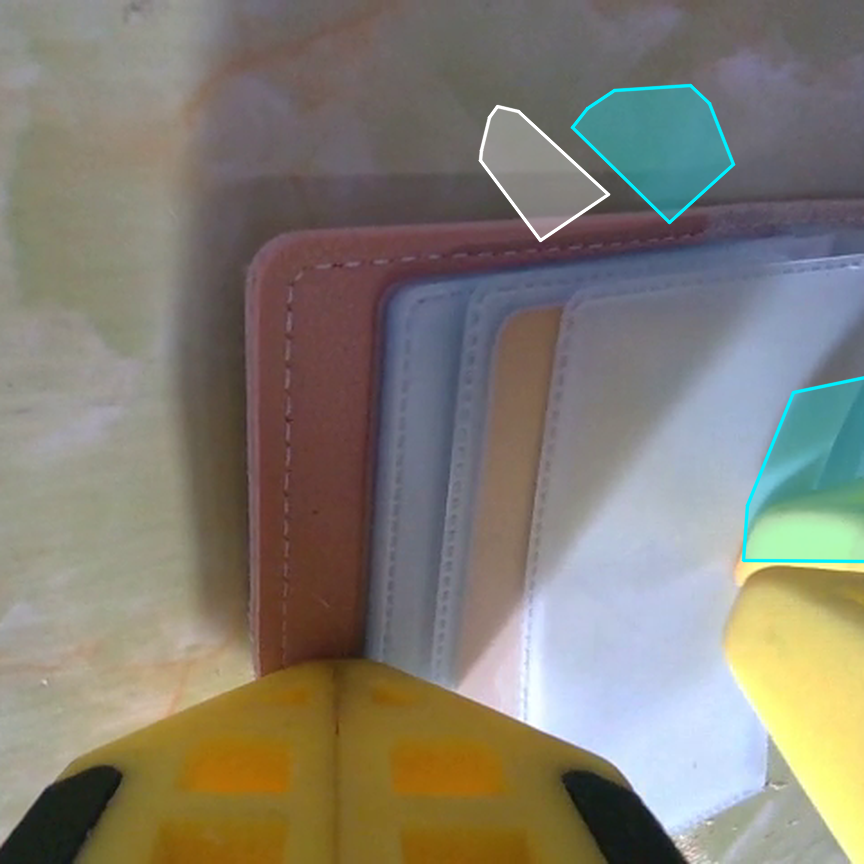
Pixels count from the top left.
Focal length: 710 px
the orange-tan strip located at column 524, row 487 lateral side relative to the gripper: Right.
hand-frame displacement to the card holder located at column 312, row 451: 0.003 m to the left, 0.034 m up, 0.005 m back.
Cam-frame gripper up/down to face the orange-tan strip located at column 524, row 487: Up.
